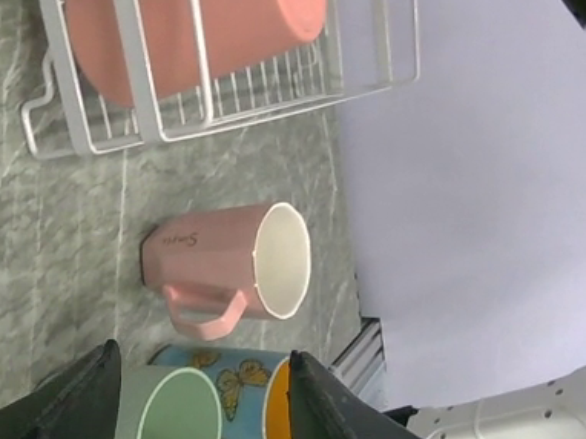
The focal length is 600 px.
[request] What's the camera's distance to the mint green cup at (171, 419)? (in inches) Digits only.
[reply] 14.7
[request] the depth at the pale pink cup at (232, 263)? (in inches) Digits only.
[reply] 15.8
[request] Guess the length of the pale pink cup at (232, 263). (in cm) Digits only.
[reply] 12.6
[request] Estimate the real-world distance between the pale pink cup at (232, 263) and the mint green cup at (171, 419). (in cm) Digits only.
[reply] 10.9
